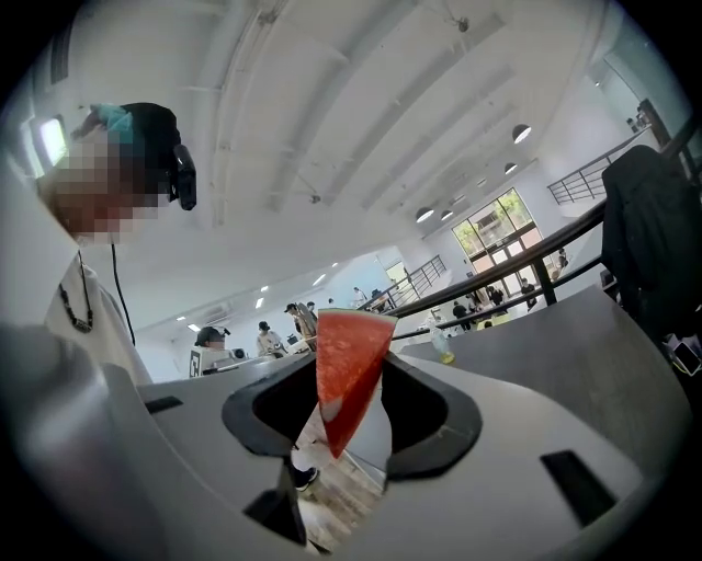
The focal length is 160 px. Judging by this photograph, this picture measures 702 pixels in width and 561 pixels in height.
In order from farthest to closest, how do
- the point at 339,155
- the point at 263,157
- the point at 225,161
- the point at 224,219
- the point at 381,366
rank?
the point at 339,155 > the point at 224,219 > the point at 263,157 > the point at 225,161 > the point at 381,366

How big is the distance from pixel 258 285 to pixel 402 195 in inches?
197.19

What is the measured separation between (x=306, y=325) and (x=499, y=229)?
7.799 m

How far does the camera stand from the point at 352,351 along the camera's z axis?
0.294 feet

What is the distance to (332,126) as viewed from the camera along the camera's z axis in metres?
2.263

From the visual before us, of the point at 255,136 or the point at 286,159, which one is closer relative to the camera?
the point at 255,136

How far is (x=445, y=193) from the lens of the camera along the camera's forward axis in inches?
223.79

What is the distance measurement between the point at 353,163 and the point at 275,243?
2.449m

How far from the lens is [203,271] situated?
6.870 ft

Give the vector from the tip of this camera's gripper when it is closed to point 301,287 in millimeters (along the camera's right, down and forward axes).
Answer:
(-1910, 468, 6109)

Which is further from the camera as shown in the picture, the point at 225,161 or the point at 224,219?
the point at 224,219

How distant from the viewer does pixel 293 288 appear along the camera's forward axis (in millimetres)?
6123

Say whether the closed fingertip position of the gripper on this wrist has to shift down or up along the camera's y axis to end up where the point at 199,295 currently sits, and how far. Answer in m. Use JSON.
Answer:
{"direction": "down", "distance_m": 0.261}

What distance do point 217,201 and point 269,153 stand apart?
1091 millimetres

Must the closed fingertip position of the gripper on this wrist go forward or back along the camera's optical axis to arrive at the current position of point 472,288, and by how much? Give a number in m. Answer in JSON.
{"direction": "forward", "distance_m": 0.726}

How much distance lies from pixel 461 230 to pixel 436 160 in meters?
3.633

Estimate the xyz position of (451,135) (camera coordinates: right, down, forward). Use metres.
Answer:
(2.624, -3.629, 3.150)

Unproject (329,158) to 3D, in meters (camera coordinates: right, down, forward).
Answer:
(-0.427, -2.343, 2.930)

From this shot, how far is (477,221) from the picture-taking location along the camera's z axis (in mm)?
5826

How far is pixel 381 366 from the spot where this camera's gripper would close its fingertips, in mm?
30

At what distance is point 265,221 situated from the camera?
307.7 centimetres

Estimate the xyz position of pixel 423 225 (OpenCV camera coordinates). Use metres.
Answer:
(3.257, -2.185, 6.856)

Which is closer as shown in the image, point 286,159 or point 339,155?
point 286,159

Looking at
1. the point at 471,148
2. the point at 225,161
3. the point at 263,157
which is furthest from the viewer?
the point at 471,148

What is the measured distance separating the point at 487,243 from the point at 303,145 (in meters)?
7.555

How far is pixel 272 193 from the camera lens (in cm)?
273.0

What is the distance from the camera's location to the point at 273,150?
210.4 cm
